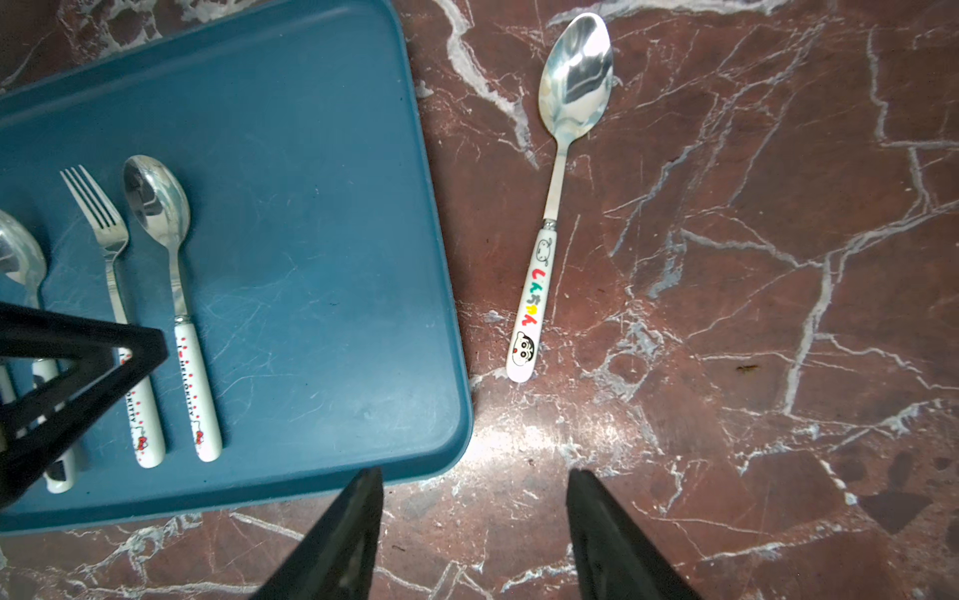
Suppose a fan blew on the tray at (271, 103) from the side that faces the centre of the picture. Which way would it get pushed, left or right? left
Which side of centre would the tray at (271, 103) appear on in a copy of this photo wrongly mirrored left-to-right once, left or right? right
